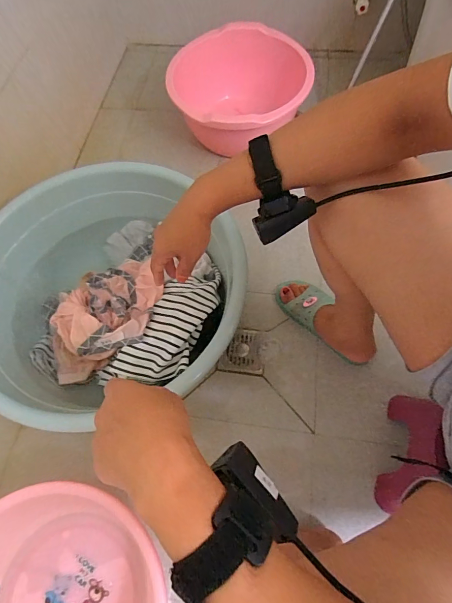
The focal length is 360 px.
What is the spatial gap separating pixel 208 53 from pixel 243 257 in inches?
29.15

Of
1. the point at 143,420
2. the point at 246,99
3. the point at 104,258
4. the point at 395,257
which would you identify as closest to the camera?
the point at 143,420

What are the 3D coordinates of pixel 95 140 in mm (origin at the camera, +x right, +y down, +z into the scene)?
(-385, -475, 1055)

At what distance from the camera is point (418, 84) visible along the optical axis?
32.4 cm

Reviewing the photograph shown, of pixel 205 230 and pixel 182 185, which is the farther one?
pixel 182 185

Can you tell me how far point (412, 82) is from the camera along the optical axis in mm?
326

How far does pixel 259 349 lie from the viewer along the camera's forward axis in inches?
31.41

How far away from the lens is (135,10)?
3.860 feet

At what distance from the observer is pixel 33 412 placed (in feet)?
1.792

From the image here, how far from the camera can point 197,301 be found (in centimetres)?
66.5

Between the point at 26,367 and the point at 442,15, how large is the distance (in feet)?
4.027

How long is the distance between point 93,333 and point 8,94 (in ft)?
1.868

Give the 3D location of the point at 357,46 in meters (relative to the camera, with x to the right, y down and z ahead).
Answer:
(0.422, -0.816, 1.149)

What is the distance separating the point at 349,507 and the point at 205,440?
0.952 ft

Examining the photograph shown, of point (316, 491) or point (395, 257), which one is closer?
point (395, 257)

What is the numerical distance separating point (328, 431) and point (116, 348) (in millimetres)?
446

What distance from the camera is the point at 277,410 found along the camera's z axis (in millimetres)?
737

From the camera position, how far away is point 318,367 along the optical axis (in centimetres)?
76.8

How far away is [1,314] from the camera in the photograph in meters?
0.712

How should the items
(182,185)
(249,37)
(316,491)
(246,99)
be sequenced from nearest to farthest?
(316,491) < (182,185) < (249,37) < (246,99)

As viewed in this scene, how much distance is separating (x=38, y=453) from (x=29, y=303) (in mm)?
313

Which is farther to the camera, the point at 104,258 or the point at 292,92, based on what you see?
the point at 292,92

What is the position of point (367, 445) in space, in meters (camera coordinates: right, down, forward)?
(0.274, 0.278, 0.695)
